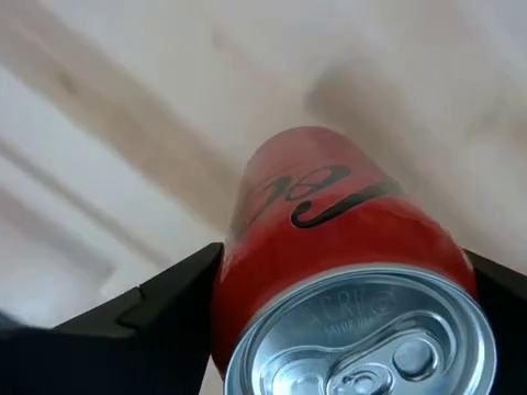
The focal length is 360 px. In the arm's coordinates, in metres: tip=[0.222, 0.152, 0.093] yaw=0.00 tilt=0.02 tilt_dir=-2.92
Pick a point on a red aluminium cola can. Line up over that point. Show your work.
Red aluminium cola can: pixel (350, 296)
Where the gripper would land: (338, 259)
Gap right in the picture ≈ -0.001 m
Gap up in the picture ≈ 0.015 m, ignoring height (the point only appears below the landing spot because of the viewpoint)
Picture right, in the arm's axes = (cos(yaw), sin(yaw)) = (cos(0.00), sin(0.00)) = (1.000, 0.000)
Picture up, in the arm's axes = (-sin(yaw), cos(yaw)) = (0.000, 1.000)
Move = gap right × picture right + gap up × picture up = -0.001 × (1.000, 0.000) + 0.015 × (0.000, 1.000) = (-0.001, 0.015) m
New position = tip + move = (0.222, 0.152) + (-0.001, 0.015) = (0.221, 0.167) m
Distance to move = √((-0.001)² + 0.015²) = 0.015 m
Lined up already (within 0.02 m)? 0.015 < 0.02, so yes
